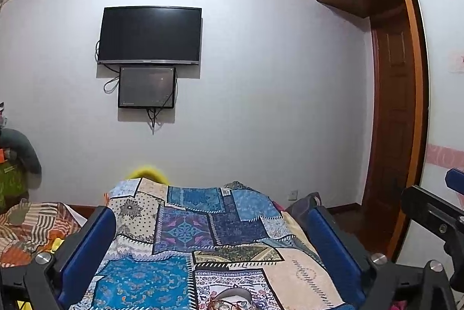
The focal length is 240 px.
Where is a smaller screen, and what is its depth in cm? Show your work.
Position in the image: (147, 87)
Edges: (147, 66), (147, 111)
Span in pixels = 111 - 66 = 45 px
Actual span: about 31.3 cm
Distance = focal length * actual span / span in pixels = 240 * 31.3 / 45 = 166.9 cm
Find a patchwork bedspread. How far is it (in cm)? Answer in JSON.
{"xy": [150, 286], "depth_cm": 42.8}
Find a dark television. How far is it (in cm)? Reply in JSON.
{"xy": [150, 35], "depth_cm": 148.7}
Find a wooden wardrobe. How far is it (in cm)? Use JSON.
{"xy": [399, 79], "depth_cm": 154.2}
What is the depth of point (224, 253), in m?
0.614
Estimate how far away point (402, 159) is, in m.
1.526
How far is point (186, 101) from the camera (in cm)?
167.2
